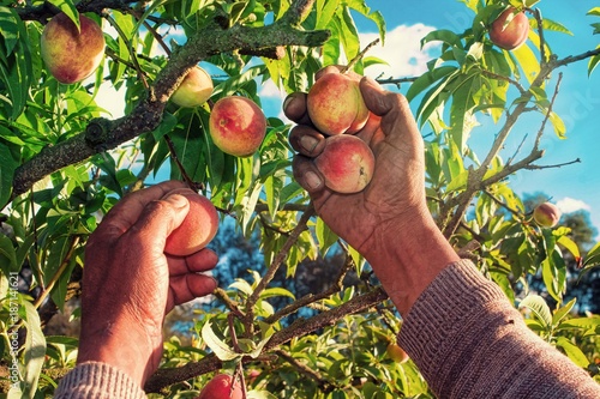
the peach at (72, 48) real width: 7 centimeters.
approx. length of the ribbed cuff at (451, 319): 10 centimeters.
